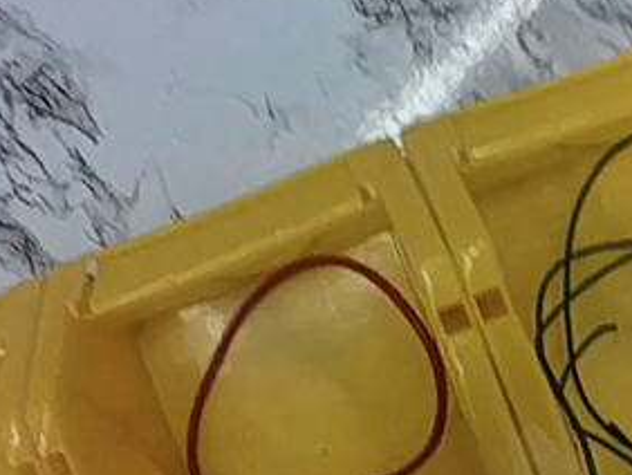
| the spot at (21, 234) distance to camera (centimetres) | 27.9 |
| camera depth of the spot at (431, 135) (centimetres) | 22.4 |
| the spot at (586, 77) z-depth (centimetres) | 22.6 |
